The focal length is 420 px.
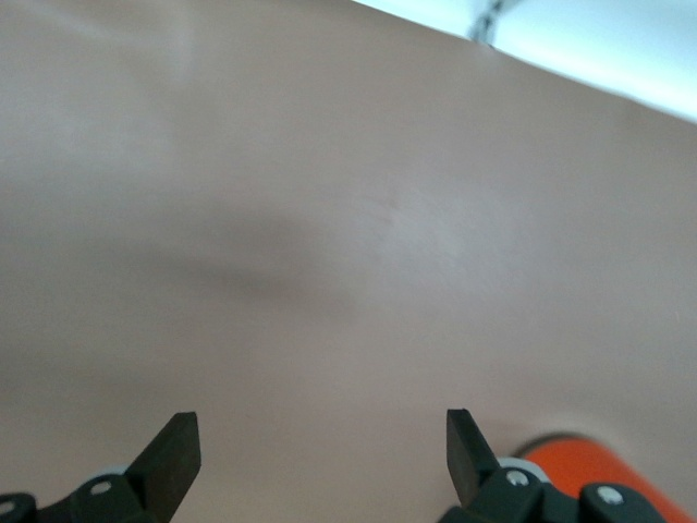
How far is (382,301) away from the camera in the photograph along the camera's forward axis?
1.721 ft

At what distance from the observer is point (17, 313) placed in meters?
0.51

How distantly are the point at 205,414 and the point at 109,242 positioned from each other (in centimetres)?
24.2

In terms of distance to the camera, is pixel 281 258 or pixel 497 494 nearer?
pixel 497 494

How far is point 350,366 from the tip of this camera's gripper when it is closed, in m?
0.37

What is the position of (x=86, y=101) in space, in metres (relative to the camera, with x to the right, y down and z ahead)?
(-0.308, -0.188, 0.485)

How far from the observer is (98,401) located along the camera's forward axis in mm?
520

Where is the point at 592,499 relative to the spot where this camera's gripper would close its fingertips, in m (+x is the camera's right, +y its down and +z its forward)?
(0.065, -0.006, -0.069)

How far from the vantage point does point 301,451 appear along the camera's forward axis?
0.54 metres

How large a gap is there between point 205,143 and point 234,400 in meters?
0.32

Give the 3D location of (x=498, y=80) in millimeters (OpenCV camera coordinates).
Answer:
(177, -220, 503)

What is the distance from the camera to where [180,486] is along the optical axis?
0.438ft

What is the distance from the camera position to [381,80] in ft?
1.63

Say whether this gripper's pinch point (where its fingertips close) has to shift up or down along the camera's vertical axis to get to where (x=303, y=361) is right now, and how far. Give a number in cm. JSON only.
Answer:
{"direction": "down", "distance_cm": 6.3}

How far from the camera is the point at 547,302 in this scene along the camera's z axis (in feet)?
1.75

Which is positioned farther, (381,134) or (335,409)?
(335,409)

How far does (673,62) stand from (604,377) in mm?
398

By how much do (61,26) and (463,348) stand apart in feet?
1.99

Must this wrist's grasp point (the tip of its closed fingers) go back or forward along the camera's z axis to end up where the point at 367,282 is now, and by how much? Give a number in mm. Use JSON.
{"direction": "forward", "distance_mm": 358}

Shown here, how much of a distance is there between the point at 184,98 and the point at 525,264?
45.8 cm

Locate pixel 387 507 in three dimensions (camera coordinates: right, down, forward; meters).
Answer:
(0.047, 0.322, 0.553)

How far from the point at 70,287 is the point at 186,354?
160mm

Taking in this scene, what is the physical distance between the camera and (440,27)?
19.46 inches

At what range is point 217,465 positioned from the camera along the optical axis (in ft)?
1.76

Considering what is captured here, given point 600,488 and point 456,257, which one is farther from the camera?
point 456,257
